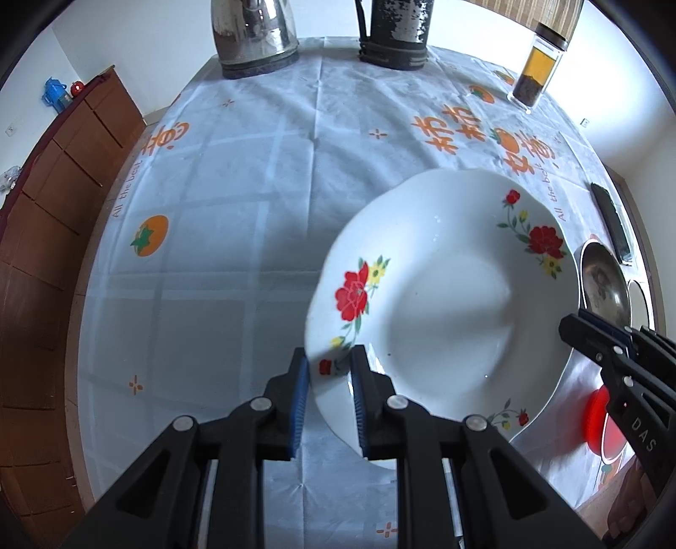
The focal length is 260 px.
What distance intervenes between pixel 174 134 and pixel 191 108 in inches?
2.79

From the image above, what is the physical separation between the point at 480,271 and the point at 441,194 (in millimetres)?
60

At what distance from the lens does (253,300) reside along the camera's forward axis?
8.39 inches

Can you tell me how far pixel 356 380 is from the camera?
0.097 meters

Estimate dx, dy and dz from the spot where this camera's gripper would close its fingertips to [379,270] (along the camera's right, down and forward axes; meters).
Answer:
(0.025, -0.044, 0.001)

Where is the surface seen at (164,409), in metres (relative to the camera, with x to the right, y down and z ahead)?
(-0.154, 0.113, 0.184)

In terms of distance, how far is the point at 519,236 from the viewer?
131mm

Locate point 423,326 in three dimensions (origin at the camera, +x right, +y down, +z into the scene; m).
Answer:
(0.055, 0.022, 0.145)

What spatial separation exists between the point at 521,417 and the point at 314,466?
159 mm

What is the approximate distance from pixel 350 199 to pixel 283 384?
0.648 feet

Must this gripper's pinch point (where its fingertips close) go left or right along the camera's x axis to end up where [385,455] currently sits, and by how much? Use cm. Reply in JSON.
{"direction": "right", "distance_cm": 1.7}

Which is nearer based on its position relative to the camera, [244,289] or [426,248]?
[426,248]

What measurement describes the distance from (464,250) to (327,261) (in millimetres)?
93

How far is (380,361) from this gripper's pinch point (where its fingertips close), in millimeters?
31

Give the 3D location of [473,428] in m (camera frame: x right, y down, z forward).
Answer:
(0.044, 0.043, 0.062)

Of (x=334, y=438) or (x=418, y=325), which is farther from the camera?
(x=334, y=438)

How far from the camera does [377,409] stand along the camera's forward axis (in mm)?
76

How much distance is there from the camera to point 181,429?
0.060 meters

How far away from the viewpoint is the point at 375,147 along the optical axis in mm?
262

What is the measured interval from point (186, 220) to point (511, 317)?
31.1 cm

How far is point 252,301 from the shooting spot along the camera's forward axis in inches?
8.38

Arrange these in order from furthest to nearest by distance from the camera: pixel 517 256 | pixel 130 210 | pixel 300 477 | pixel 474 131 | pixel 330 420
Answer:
pixel 474 131 → pixel 130 210 → pixel 300 477 → pixel 517 256 → pixel 330 420

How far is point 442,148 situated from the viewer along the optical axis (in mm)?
262

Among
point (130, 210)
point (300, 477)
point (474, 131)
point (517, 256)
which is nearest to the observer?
point (517, 256)

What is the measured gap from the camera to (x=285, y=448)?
0.065 meters

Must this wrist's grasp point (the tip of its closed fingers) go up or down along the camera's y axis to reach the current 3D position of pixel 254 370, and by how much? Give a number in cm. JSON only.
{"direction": "down", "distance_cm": 3.2}

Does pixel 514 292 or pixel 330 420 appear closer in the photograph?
pixel 330 420
